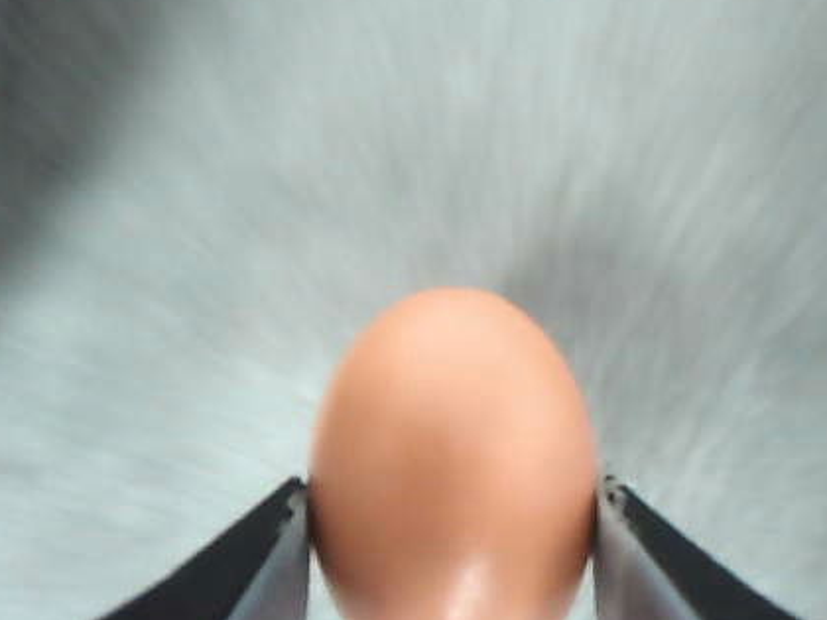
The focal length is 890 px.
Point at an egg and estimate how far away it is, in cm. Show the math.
Position in the image: (455, 455)
Edge pixels: (310, 491), (593, 491)
Span in the image = 593 − 310 = 283 px
Physical span ≈ 3.9 cm
Depth = focal length × physical span ÷ span in the image = 890 × 3.9 ÷ 283 = 12.3 cm
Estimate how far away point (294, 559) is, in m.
0.11
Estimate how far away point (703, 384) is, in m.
0.19
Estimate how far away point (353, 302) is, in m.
0.19
